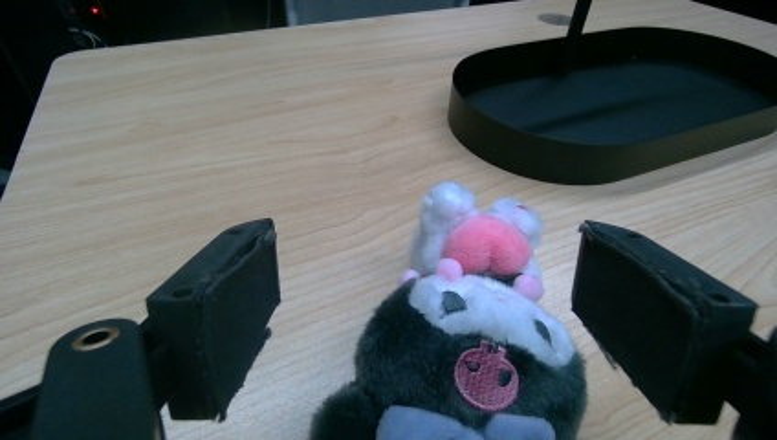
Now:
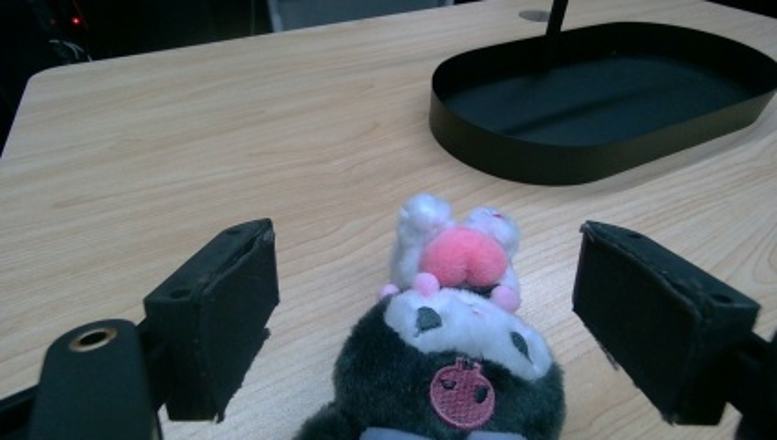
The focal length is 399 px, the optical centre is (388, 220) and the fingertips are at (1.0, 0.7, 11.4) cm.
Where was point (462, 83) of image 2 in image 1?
[483, 81]
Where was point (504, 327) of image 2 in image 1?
[528, 314]
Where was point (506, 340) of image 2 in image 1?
[530, 326]
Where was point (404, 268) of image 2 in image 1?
[426, 255]
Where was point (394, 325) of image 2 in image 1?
[419, 307]
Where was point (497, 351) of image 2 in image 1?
[522, 336]
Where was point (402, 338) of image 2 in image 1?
[427, 319]
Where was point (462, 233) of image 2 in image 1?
[487, 221]
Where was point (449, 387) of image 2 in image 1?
[474, 369]
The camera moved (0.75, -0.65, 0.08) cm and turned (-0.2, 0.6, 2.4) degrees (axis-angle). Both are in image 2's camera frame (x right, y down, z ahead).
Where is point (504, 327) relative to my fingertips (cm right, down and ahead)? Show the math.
Same point in image 1: (528, 314)
Lens distortion: small
With the camera's turn undone = (528, 314) rotated by (0.2, -0.6, -2.4) degrees = (527, 306)
Shift in x = 527 - 504 = 23 px
Pixels from centre = 527 - 388 = 139 px
Depth = (focal length × move right - pixels from centre × move ahead) / shift = (399 × 0.75 - 139 × 0.08) / 23 = (299.25 - 11.12) / 23 = 288.13 / 23 = 12.5 cm
Right of the camera = (x - centre x) × depth / focal length = (504 - 388) × 12.5 / 399 = 3.6 cm
Down from the camera = (y - centre y) × depth / focal length = (327 - 220) × 12.5 / 399 = 3.4 cm
Offset = (right, down, depth) - fingertips = (3.6, 3.4, 12.5) - (1.0, 0.7, 11.4) = (2.6, 2.7, 1.1) cm
If I closed now, would that point be between the fingertips? no
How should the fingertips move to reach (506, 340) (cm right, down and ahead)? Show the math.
Same point in image 1: (530, 326)
Lens distortion: small
With the camera's turn undone = (530, 326) rotated by (0.2, -0.6, -2.4) degrees = (529, 318)
Shift in x = 529 - 506 = 23 px
Pixels from centre = 529 - 388 = 141 px
Depth = (focal length × move right - pixels from centre × move ahead) / shift = (399 × 0.75 - 141 × 0.08) / 23 = (299.25 - 11.28) / 23 = 287.97 / 23 = 12.5 cm
Right of the camera = (x - centre x) × depth / focal length = (506 - 388) × 12.5 / 399 = 3.7 cm
Down from the camera = (y - centre y) × depth / focal length = (340 - 220) × 12.5 / 399 = 3.8 cm
Offset = (right, down, depth) - fingertips = (3.7, 3.8, 12.5) - (1.0, 0.7, 11.4) = (2.7, 3.1, 1.1) cm
If I closed now, would that point be between the fingertips? no
